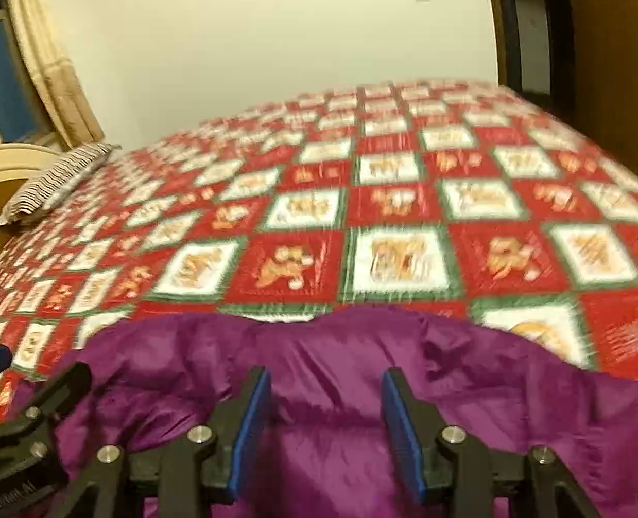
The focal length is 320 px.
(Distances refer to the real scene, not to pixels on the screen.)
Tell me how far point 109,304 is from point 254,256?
7.13 inches

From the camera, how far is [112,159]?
120.8cm

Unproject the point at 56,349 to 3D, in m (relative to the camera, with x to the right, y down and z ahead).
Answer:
(-0.316, 0.096, 0.270)

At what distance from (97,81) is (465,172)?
7.014 feet

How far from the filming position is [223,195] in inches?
16.88

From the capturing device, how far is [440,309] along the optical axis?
0.672ft

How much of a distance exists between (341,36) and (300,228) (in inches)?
66.66

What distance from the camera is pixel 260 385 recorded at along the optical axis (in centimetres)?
9.8

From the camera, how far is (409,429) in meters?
0.076

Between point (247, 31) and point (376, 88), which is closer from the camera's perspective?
point (376, 88)

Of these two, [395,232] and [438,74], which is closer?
[395,232]

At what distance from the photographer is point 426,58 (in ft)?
4.940

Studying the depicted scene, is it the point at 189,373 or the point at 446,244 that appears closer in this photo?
the point at 189,373

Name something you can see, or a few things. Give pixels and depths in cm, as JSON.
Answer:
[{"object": "red patchwork quilt", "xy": [398, 211], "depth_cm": 30.5}]

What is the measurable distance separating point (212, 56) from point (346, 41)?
76.7 cm

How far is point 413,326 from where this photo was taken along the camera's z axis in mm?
161

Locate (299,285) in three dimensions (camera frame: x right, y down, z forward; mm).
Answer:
(-15, 21, 252)

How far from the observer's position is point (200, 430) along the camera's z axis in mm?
71
